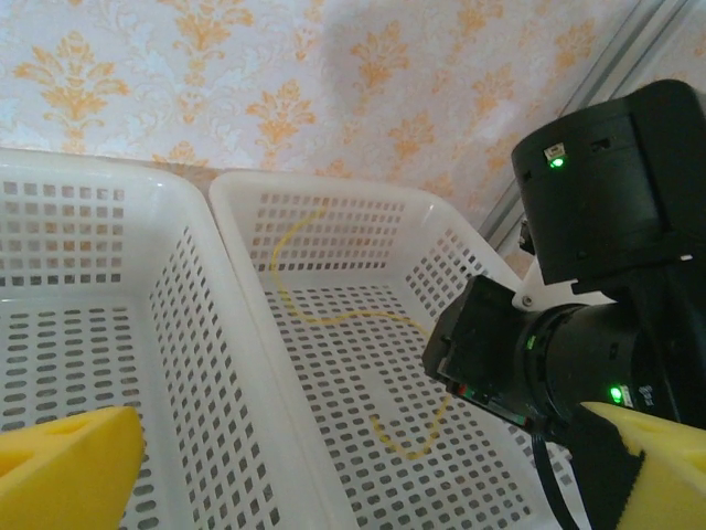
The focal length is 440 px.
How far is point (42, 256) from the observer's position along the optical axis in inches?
12.08

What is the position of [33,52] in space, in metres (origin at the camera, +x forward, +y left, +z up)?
(0.251, 0.184, 0.125)

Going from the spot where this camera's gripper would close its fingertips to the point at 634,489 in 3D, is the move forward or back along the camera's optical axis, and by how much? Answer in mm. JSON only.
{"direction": "back", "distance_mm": 22}

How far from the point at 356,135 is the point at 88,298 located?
10.34 inches

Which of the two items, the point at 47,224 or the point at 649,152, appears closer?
the point at 649,152

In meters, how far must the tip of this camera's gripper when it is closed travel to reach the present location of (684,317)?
0.12

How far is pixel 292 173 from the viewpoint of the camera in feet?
1.29

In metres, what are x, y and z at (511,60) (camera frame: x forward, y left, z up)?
(0.417, -0.158, 0.199)

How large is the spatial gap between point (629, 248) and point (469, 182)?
0.40 metres

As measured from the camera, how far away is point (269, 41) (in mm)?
307

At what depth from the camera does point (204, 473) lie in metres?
0.24

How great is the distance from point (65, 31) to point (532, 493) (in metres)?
0.46

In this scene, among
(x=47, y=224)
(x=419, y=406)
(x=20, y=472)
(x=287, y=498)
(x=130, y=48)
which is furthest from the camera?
(x=419, y=406)

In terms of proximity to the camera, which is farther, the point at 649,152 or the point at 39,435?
the point at 649,152

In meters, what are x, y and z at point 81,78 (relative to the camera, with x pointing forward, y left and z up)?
(0.271, 0.168, 0.118)

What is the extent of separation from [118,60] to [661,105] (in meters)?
0.29

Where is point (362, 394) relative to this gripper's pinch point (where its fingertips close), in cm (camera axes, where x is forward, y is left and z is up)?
(27.1, -1.1, -7.3)

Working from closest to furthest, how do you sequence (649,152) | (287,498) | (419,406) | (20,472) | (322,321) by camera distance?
(20,472)
(649,152)
(287,498)
(419,406)
(322,321)

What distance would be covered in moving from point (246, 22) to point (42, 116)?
146mm

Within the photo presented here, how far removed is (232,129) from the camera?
1.120 ft

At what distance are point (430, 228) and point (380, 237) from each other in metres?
0.06

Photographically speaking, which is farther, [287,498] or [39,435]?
[287,498]

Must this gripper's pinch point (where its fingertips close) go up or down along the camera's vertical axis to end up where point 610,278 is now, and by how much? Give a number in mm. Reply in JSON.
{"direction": "up", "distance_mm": 30}

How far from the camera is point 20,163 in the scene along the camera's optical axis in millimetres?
275

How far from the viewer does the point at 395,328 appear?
440 millimetres

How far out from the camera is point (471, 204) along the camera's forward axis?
558 mm

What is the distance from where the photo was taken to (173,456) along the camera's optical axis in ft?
0.88
